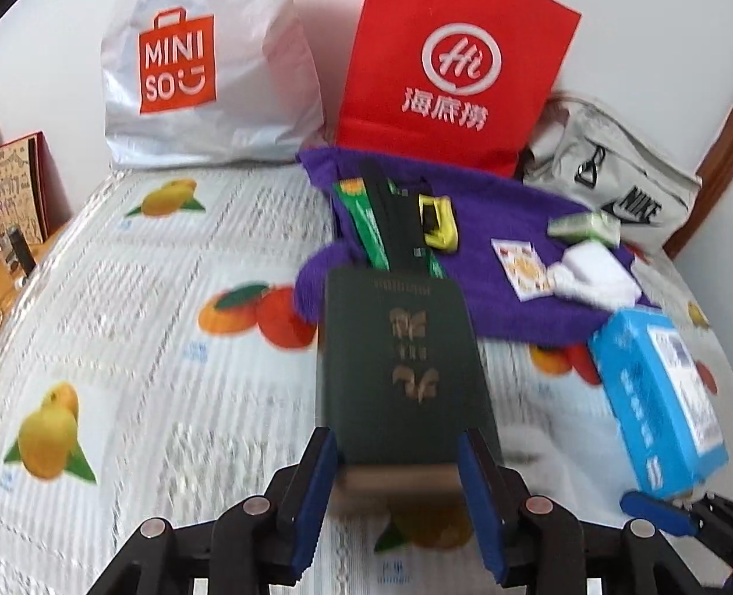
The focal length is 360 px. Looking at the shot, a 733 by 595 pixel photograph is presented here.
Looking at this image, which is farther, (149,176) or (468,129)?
(468,129)

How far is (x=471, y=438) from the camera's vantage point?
10.2cm

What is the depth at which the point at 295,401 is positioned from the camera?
7.77 inches

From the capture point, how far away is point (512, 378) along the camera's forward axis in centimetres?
23.9

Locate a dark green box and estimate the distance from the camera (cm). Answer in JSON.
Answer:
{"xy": [403, 362], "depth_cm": 15.5}

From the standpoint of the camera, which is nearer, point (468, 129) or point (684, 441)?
point (684, 441)

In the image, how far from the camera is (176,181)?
32.6 cm

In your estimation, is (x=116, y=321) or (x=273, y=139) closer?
(x=116, y=321)

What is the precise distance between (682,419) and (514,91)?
0.367m

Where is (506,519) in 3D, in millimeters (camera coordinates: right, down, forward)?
(31, 49, 64)

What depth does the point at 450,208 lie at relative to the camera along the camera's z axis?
0.306m

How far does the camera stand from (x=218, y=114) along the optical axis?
0.287 metres

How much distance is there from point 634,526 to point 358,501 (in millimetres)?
102

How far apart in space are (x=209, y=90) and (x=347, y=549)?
0.361 metres

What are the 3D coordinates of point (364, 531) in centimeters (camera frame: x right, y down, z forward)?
(-0.3, 11.8, 15.4)

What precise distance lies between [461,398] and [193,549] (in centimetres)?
12.2

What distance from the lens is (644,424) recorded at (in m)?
0.196

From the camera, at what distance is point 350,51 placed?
348 millimetres
